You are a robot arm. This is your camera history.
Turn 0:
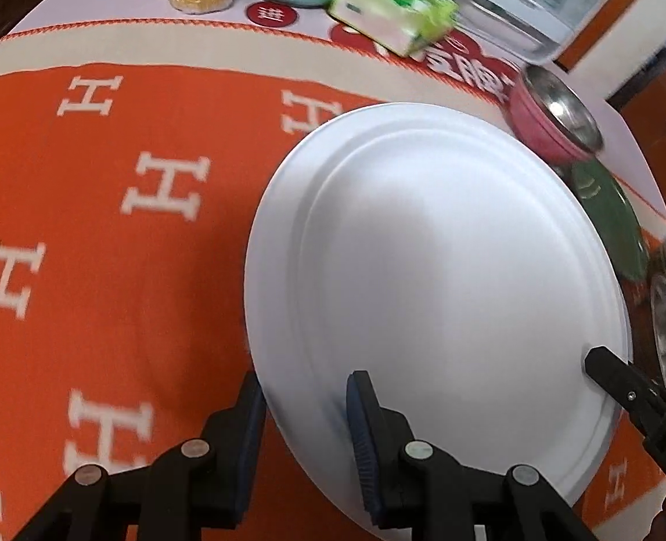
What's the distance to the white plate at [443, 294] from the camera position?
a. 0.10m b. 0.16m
b
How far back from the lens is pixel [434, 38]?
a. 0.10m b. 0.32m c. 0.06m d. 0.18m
b
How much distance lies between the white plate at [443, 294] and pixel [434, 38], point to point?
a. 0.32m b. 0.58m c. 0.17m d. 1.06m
a
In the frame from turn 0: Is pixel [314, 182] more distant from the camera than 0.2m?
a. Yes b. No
b
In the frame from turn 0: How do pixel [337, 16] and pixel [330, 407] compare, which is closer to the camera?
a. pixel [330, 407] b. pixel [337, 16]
a
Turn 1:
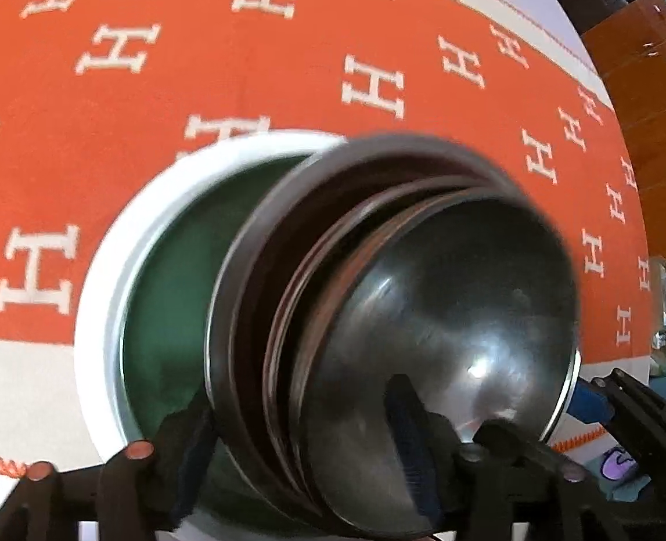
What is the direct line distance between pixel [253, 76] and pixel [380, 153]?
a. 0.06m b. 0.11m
b
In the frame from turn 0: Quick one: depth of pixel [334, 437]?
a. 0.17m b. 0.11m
b
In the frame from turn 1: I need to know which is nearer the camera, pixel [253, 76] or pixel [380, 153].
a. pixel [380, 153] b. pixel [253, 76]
a
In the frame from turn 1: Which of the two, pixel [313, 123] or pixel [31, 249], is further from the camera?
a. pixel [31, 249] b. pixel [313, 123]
b
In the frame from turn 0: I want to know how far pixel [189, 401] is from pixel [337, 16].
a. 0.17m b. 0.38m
b
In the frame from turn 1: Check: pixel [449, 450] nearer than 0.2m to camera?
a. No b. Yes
b
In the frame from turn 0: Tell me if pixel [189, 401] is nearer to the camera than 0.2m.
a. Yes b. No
a
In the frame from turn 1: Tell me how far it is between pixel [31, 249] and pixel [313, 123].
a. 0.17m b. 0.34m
a
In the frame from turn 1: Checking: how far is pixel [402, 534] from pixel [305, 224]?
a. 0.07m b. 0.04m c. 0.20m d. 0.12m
d
